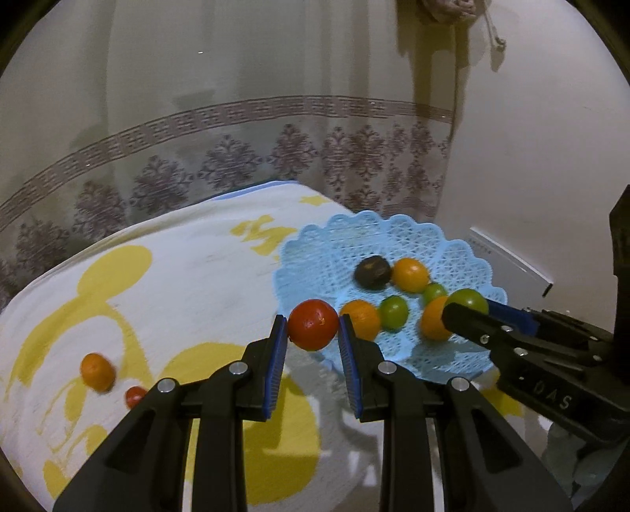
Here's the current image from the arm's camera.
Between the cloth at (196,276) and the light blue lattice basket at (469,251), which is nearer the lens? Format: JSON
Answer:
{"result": "light blue lattice basket"}
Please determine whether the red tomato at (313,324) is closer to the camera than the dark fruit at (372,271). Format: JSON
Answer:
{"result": true}
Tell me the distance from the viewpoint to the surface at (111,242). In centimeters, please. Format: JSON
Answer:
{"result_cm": 32.4}
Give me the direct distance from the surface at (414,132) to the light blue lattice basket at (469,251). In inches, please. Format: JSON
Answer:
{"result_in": 28.9}
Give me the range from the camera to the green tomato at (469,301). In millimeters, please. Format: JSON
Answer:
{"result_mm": 136}
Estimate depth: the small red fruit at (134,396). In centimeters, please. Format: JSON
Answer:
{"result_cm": 13.7}
